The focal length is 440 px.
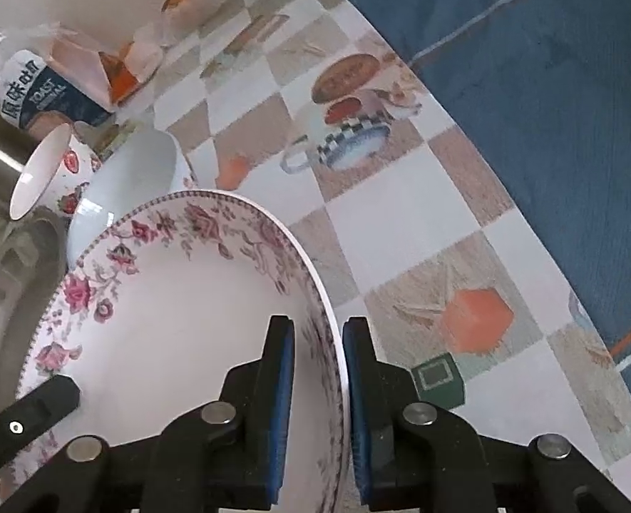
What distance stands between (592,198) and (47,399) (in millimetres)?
265

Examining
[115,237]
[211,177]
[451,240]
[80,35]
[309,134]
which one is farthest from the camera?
[80,35]

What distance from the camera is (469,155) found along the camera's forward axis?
8.41 inches

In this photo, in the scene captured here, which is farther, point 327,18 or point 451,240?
point 327,18

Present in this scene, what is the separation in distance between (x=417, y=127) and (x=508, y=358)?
0.139m

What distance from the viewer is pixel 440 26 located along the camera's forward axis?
26.3 centimetres

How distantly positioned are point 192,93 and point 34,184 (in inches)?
8.23

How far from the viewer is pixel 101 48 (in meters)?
0.467

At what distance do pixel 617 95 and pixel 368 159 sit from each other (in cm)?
15.0

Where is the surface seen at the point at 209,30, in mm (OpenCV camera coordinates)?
(-122, -257, 443)

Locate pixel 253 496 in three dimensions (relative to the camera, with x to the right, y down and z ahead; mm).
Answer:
(-11, 42, 68)

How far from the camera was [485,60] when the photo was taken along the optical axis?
23.3 centimetres

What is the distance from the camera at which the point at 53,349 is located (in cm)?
18.8

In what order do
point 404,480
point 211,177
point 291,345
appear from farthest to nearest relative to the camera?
point 211,177, point 291,345, point 404,480

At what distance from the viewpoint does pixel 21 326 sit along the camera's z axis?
334mm

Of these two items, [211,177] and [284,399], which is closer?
[284,399]

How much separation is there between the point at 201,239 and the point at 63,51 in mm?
425

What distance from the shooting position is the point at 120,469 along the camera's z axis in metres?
0.070

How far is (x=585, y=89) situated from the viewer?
0.631 ft

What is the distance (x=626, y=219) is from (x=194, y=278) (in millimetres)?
188

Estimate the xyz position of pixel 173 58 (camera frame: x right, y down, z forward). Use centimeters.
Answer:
(-16.8, -23.0, 45.7)

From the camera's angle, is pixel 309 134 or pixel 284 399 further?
pixel 309 134

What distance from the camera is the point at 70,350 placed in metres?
0.190
